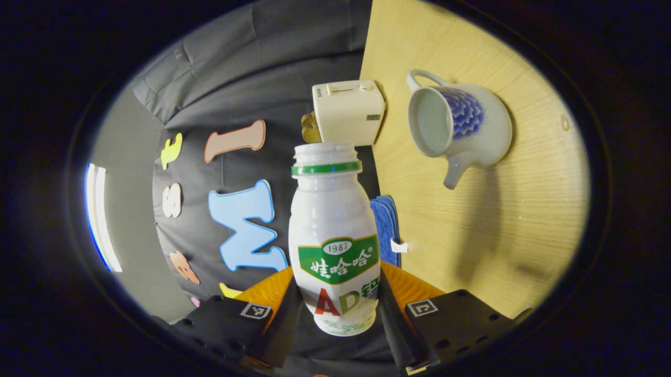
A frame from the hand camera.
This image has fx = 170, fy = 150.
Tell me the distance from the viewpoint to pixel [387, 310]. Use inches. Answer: Looking through the camera, pixel [387, 310] is about 2.8 inches away.
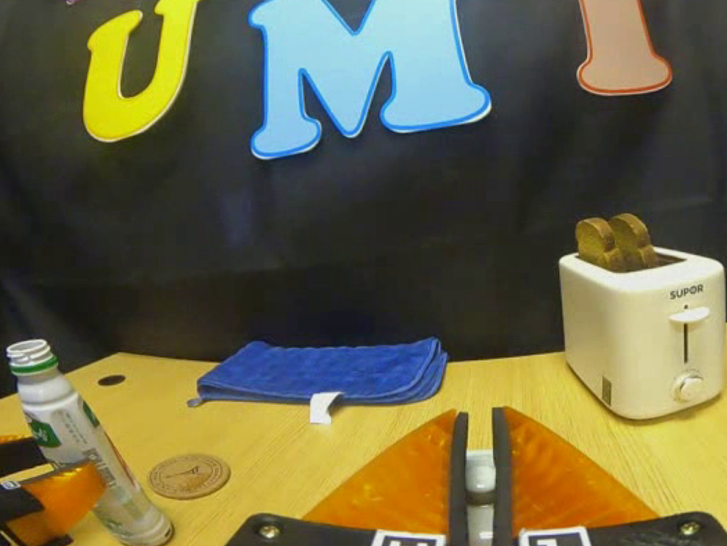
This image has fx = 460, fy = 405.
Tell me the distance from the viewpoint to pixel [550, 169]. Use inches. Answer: Looking through the camera, pixel [550, 169] is about 19.1 inches away.
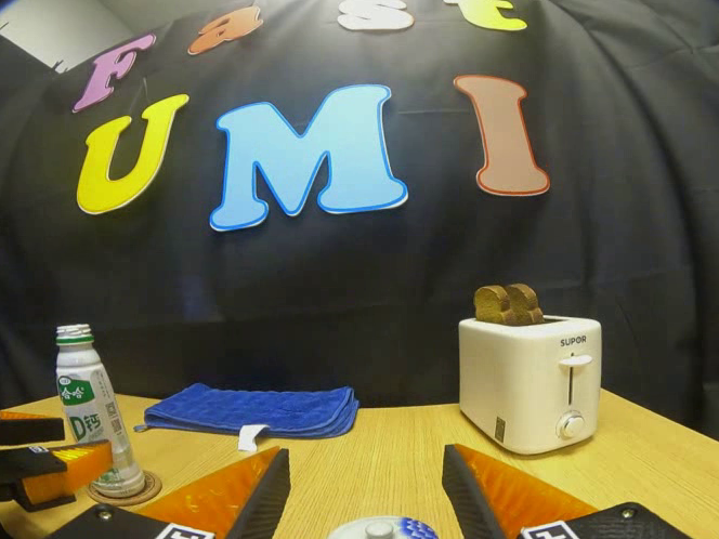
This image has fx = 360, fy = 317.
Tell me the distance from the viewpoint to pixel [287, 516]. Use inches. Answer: Looking through the camera, pixel [287, 516] is about 8.3 inches away.
